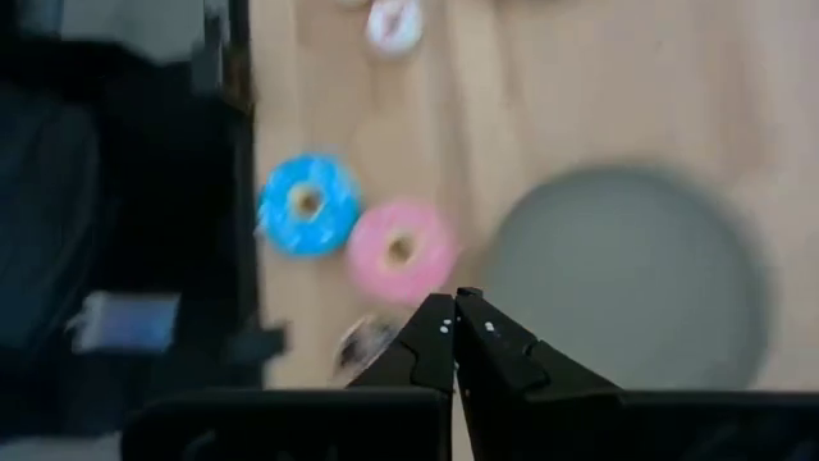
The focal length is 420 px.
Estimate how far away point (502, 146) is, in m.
0.34
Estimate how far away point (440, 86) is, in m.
0.35
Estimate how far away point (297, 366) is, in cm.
33.5
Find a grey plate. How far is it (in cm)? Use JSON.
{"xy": [623, 274], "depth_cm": 31.1}
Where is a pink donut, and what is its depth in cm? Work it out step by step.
Location: (402, 251)
Endpoints: (351, 234), (452, 268)
Size in pixels = √((452 − 351)² + (268 − 234)²) = 107 px
Real size ≈ 8.1 cm
Depth = focal length × real size ÷ size in pixels = 420 × 8.1 ÷ 107 = 31.8 cm
